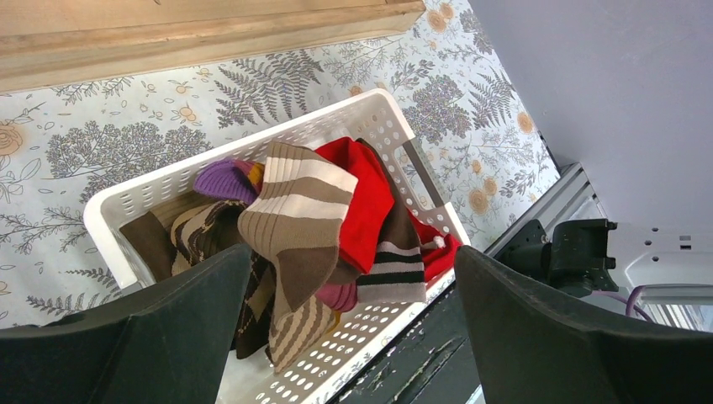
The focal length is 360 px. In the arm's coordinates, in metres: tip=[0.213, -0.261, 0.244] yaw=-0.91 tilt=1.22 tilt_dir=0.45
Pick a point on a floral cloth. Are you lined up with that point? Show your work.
Floral cloth: at (92, 132)
Where the gripper would land, going straight down: (283, 272)
Gap right in the image ≈ -0.136 m
Gap up in the image ≈ 0.128 m
Image right, in the arm's axes = (cos(yaw), sin(yaw)) = (cos(-0.91), sin(-0.91)) = (0.614, -0.790)
Image up, in the arm's axes = (-sin(yaw), cos(yaw)) = (0.790, 0.614)
Move = gap right × image right + gap up × image up = -0.136 × (0.614, -0.790) + 0.128 × (0.790, 0.614) = (0.018, 0.186) m
Goal = tip + move = (0.213, -0.261) + (0.018, 0.186) = (0.231, -0.075) m
Distance to move = √(0.018² + 0.186²) = 0.187 m
Lined up (within 0.02 m)? 0.187 ≥ 0.02, so no
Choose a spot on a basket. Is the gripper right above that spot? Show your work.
Basket: at (365, 117)
Where the gripper would land, going straight down: (283, 272)
Gap right in the image ≈ 0.116 m
Gap up in the image ≈ 0.192 m
Image right, in the arm's axes = (cos(yaw), sin(yaw)) = (cos(-0.91), sin(-0.91)) = (0.614, -0.790)
Image up, in the arm's axes = (-sin(yaw), cos(yaw)) = (0.790, 0.614)
Move = gap right × image right + gap up × image up = 0.116 × (0.614, -0.790) + 0.192 × (0.790, 0.614) = (0.223, 0.026) m
Goal = tip + move = (0.213, -0.261) + (0.223, 0.026) = (0.436, -0.235) m
Distance to move = √(0.223² + 0.026²) = 0.225 m
Lined up (within 0.02 m)? 0.225 ≥ 0.02, so no
